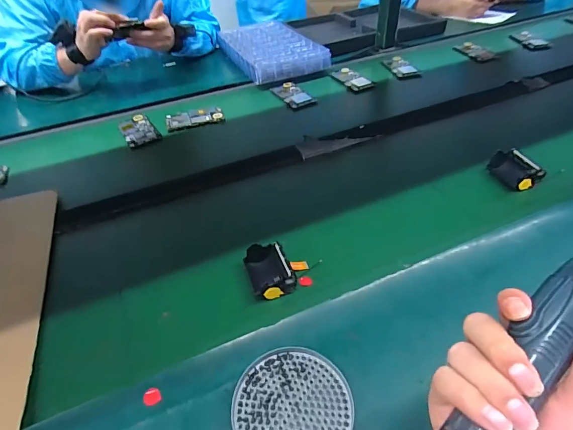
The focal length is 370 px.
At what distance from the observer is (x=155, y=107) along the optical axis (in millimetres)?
846

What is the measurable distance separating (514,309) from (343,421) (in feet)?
0.671

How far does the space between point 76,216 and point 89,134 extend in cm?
48.7

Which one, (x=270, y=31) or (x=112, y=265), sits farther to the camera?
(x=270, y=31)

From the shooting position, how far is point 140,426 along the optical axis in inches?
13.90

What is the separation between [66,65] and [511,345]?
40.62 inches

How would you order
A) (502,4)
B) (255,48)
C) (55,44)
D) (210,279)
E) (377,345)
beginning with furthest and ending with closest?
1. (502,4)
2. (255,48)
3. (55,44)
4. (210,279)
5. (377,345)

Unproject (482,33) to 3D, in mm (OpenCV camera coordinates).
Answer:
(596, -552, 1114)

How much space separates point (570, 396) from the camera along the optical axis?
205mm

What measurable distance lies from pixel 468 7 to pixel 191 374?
4.382 ft

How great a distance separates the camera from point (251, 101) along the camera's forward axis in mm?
838

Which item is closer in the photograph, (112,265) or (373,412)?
(373,412)

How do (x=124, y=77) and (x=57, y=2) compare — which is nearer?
(x=57, y=2)

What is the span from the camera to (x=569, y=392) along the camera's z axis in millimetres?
205

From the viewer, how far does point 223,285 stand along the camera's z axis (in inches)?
19.08

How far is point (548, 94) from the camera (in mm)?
870

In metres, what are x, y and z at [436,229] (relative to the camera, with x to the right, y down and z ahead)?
(0.232, 0.023, 0.568)

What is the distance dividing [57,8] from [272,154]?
28.66 inches

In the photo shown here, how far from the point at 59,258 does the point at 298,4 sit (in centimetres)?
159.9

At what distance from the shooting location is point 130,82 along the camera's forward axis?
1.090 meters

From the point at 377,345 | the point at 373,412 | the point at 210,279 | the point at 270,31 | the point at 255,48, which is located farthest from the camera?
the point at 270,31

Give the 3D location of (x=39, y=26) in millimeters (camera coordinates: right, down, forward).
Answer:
(-607, -462, 898)

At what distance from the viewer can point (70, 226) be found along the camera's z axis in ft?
1.840
